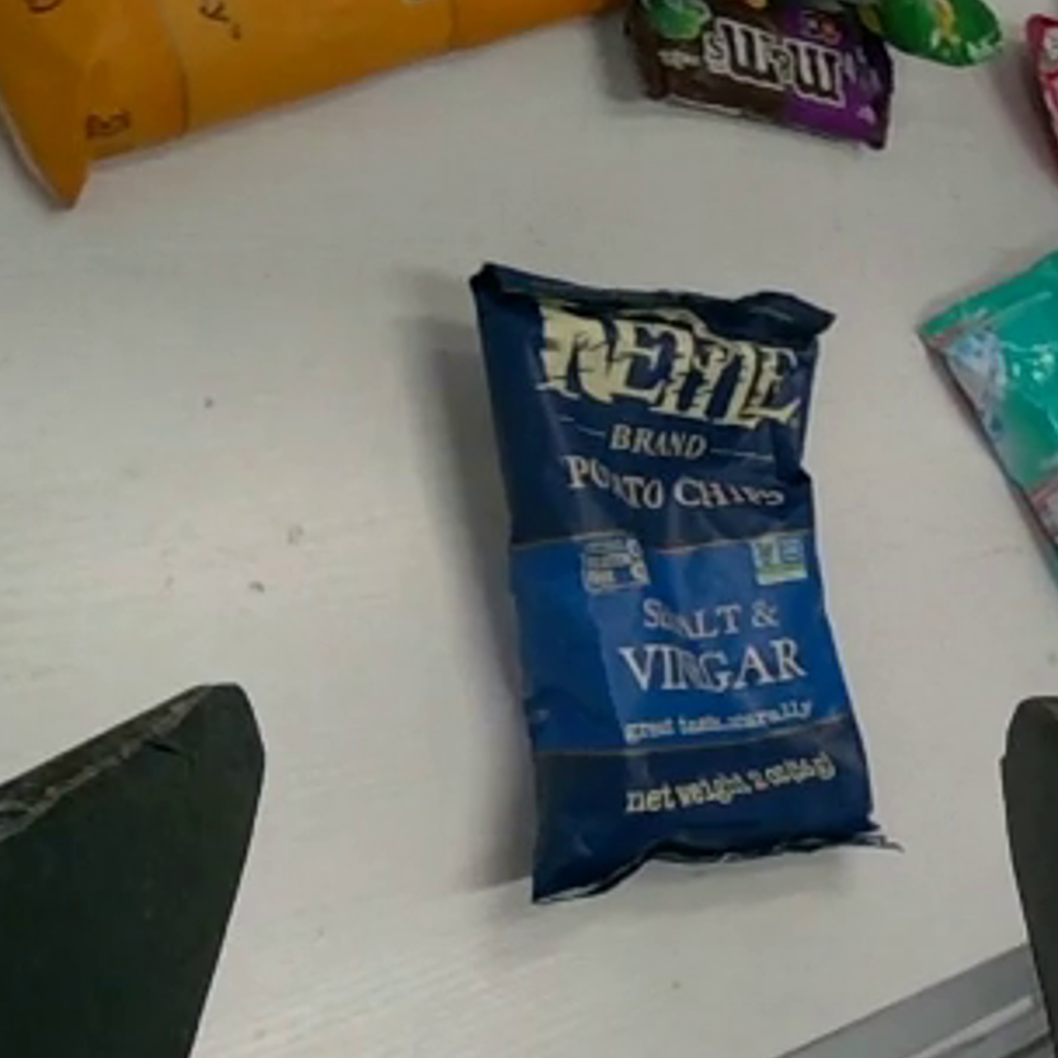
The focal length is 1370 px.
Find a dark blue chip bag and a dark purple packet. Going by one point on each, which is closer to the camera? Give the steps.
Dark blue chip bag: at (694, 739), depth ≈ 42.6 cm
Dark purple packet: at (718, 43), depth ≈ 50.9 cm
Compare the depths: 42.6 < 50.9
Closer: dark blue chip bag
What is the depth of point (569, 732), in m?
0.41
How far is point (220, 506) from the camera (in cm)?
39.5
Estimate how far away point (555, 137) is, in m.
0.48
